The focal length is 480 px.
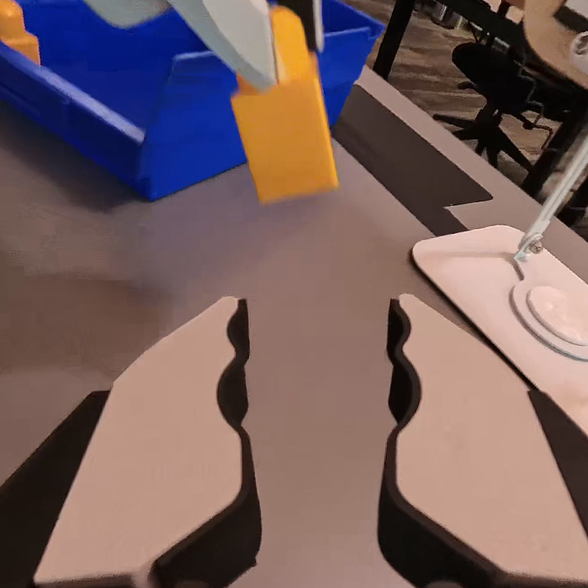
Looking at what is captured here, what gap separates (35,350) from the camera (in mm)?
237

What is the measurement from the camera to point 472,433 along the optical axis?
3.15 inches

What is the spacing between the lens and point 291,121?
0.18 metres

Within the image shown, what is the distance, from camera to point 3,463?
0.640ft

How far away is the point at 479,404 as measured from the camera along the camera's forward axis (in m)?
0.09

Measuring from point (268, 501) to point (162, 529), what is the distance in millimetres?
158

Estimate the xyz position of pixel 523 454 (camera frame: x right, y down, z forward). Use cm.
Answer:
(3.8, 2.7, 7.5)

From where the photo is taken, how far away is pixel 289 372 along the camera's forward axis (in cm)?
26.9

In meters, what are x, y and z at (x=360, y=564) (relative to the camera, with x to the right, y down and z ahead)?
(0.029, 0.120, 0.200)

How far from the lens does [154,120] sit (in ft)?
0.97

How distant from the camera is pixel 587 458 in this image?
74mm

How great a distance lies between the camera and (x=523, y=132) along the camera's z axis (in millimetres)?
3110

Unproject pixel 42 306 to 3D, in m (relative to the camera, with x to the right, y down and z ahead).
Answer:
(-0.130, 0.009, 0.258)
